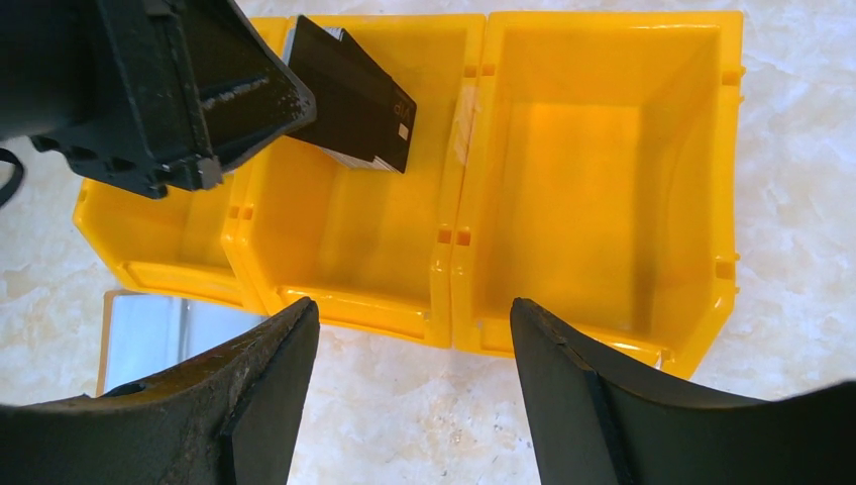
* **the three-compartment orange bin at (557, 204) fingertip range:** 164 mm
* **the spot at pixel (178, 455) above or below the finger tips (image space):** below
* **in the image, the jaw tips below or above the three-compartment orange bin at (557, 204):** below
